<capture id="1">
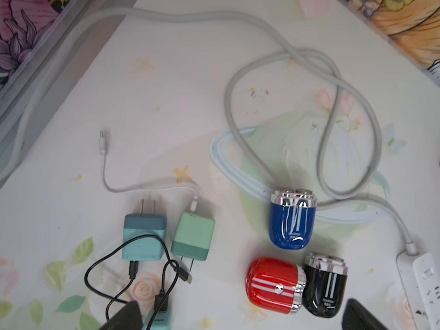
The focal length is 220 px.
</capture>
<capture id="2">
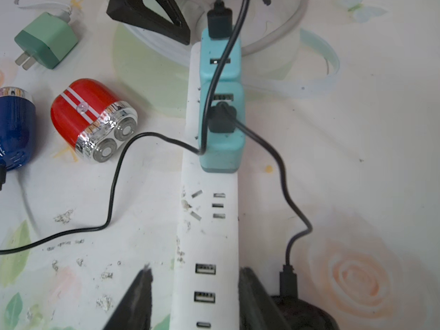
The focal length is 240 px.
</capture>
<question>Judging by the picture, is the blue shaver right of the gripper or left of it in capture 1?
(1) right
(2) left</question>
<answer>(1)</answer>
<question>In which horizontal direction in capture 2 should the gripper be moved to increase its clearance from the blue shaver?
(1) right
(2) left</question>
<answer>(1)</answer>
